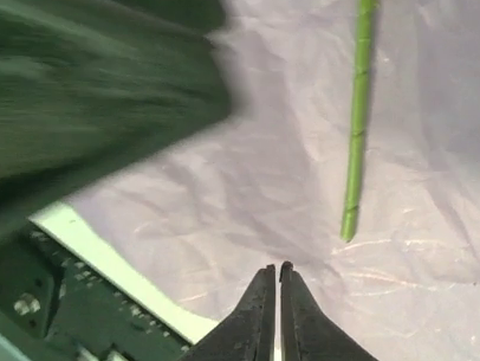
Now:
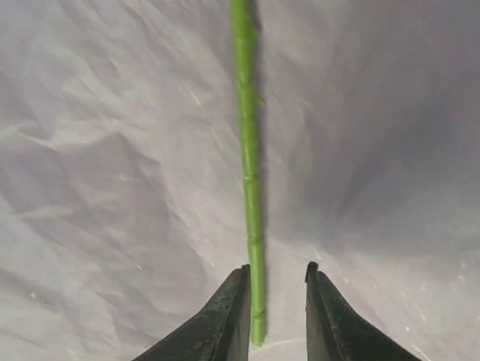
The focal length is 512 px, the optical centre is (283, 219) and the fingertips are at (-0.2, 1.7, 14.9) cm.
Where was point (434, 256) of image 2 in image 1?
out of view
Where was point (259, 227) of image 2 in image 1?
[361, 123]
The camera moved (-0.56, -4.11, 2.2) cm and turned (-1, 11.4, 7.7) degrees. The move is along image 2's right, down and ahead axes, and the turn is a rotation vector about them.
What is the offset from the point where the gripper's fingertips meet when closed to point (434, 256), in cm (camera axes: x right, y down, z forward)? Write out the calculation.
In image 1: out of view, so can't triangulate
Depth by eye ≈ 15.4 cm
Right of the camera = (x - centre x) · depth / focal length = (434 - 283) · 15.4 / 512 = 4.5 cm
Down from the camera = (y - centre y) · depth / focal length = (256 - 219) · 15.4 / 512 = 1.1 cm
Offset = (right, down, depth) - fingertips = (4.5, 1.1, 15.4) - (-0.2, 1.7, 14.9) = (4.7, -0.6, 0.5) cm
Between the fingers? maybe
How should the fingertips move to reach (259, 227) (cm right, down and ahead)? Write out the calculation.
In image 1: (361, 123)
Lens distortion: small
Without the rotation = (361, 123) rotated by (1, -11.4, -7.7) degrees = (245, 112)
Parallax in y = 112 - 227 = -115 px
Pixels from centre = 112 - 219 = -107 px
Depth = (focal length · move down - pixels from centre · move ahead) / parallax = (512 · (-4.11) - (-107) · 2.2) / (-115) = (-2104.32 - (-235.4)) / (-115) = -1868.92 / (-115) = 16.3 cm
Right of the camera = (x - centre x) · depth / focal length = (259 - 283) · 16.3 / 512 = -0.8 cm
Down from the camera = (y - centre y) · depth / focal length = (227 - 219) · 16.3 / 512 = 0.3 cm
Offset = (right, down, depth) - fingertips = (-0.8, 0.3, 16.3) - (-0.2, 1.7, 14.9) = (-0.6, -1.4, 1.4) cm
Between the fingers? no
